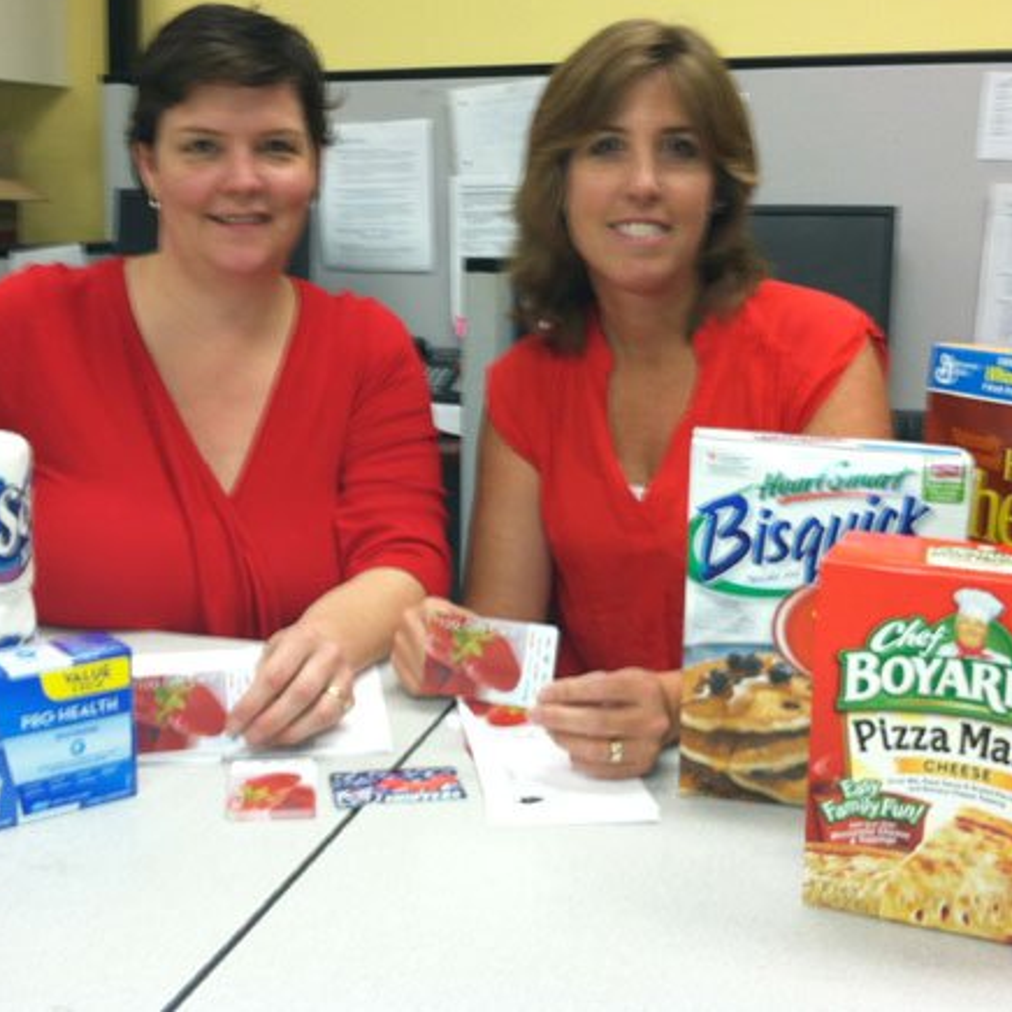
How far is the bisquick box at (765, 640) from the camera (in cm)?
94.6
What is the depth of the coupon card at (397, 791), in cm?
99.9
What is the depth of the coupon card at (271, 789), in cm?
98.9
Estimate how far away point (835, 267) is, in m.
2.25
